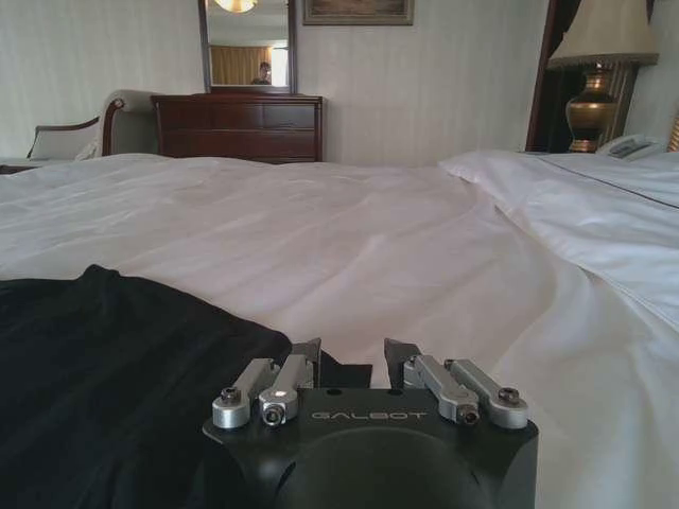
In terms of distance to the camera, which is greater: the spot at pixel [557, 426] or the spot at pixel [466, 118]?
spot at pixel [466, 118]

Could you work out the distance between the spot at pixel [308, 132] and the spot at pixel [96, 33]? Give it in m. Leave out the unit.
1.8

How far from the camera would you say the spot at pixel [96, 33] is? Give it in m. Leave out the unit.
3.1

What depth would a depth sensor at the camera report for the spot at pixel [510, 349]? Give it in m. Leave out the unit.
0.3

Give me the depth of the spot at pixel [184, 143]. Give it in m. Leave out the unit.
2.8

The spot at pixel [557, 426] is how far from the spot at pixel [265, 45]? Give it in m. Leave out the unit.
3.3

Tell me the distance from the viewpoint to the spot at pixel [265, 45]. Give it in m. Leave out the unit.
3.0

